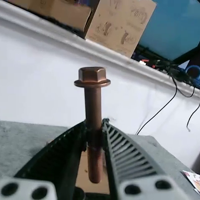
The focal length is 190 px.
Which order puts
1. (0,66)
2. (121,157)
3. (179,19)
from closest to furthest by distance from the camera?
(121,157) < (0,66) < (179,19)

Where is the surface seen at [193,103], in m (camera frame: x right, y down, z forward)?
(0.393, 0.015, 0.808)

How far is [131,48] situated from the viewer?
55.1 cm

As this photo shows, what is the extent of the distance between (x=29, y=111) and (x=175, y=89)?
54.1 cm

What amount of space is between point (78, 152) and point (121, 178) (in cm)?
3.6

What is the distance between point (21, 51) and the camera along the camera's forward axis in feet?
1.423

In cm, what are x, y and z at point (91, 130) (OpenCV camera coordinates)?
(-0.5, 2.0, 12.5)

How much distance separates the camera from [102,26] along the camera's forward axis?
48.9cm

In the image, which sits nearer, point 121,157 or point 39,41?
point 121,157

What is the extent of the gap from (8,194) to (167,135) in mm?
829

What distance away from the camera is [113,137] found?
0.372 feet

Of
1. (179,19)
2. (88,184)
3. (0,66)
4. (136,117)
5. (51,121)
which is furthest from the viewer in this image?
(179,19)

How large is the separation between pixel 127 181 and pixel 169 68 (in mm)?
635

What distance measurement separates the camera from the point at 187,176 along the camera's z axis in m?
0.603

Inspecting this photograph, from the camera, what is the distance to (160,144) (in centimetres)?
83.0

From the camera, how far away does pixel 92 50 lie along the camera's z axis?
1.637ft

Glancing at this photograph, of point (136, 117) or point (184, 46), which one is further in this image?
point (184, 46)

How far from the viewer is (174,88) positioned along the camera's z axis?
0.738 m

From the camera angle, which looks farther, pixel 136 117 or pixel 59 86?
pixel 136 117

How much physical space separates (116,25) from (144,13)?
0.295 ft

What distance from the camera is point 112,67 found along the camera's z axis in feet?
1.866

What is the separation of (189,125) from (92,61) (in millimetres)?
582

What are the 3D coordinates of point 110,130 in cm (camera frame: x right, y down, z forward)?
(0.7, 1.9, 12.1)
